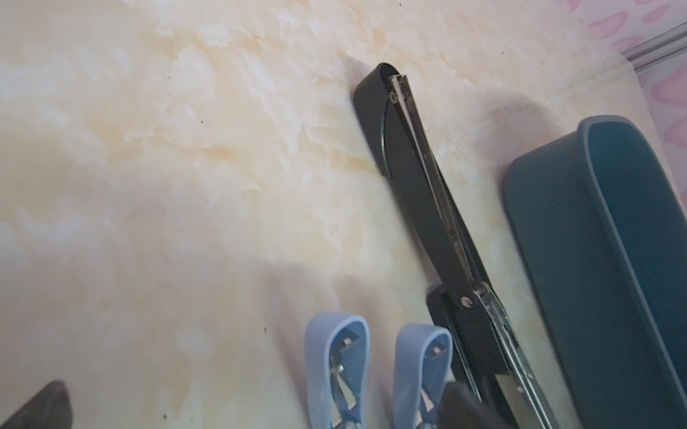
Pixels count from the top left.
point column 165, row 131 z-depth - 16.7cm
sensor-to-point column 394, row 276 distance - 24.9cm
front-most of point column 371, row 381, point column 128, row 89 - Point column 128, row 89
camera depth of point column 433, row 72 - 34.5cm
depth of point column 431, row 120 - 32.3cm
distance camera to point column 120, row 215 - 14.5cm
